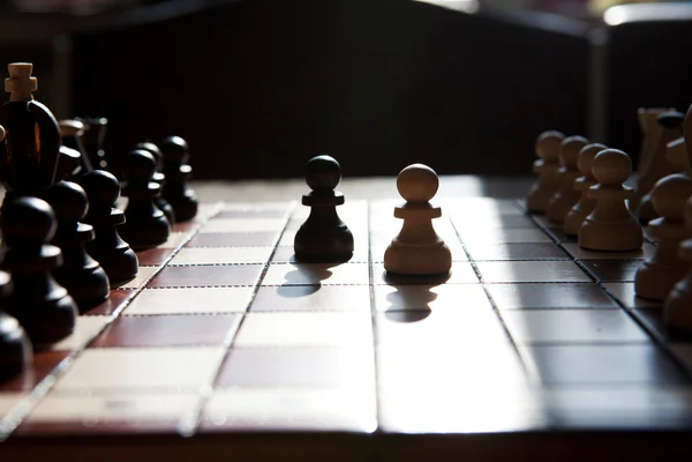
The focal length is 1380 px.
The maximum extent of the pawn base at (418, 259) is roughly 0.9 inches.
Side to side, the width of the pawn head at (67, 200) is about 0.5 inches.
The distance from the camera to the pawn base at (418, 259) is 18.4 inches.
At full length, the white pawn at (418, 226) measures close to 1.5 inches.
